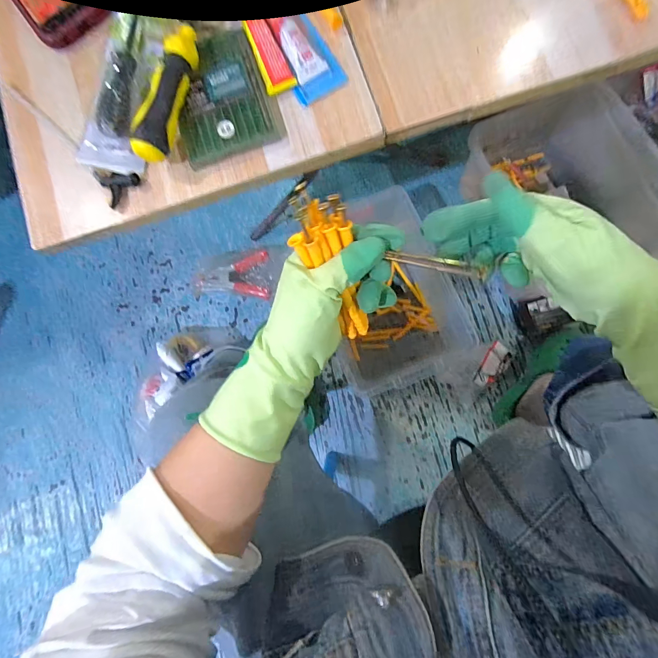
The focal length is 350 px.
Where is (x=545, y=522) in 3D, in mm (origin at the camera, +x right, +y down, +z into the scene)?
(179, 160, 291)

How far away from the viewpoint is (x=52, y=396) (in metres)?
0.82

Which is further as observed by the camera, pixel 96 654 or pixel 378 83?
pixel 378 83

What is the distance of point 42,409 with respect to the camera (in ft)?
2.70

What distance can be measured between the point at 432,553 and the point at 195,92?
41.1cm

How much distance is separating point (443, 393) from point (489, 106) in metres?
0.54

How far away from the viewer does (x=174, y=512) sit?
0.753 feet

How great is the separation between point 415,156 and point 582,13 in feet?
1.53

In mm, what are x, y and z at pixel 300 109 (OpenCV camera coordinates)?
(-26, -201, 322)

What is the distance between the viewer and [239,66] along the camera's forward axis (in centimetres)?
31.9

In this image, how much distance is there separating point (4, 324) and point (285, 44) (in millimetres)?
936

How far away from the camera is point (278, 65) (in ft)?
1.04

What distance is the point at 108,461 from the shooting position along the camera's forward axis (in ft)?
2.69

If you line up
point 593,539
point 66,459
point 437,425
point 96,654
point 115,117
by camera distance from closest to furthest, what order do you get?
point 96,654 < point 593,539 < point 115,117 < point 437,425 < point 66,459

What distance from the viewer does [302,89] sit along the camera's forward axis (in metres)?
0.32

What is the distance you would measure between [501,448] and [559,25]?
1.303ft

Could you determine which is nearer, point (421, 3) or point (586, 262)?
point (586, 262)

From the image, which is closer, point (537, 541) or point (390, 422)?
point (537, 541)

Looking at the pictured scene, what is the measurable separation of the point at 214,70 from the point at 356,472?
695 millimetres

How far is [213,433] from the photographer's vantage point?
0.25m

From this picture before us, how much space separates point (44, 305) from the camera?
845mm

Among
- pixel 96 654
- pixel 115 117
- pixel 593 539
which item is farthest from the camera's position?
pixel 115 117

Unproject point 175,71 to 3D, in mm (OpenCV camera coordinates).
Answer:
(-130, -218, 298)
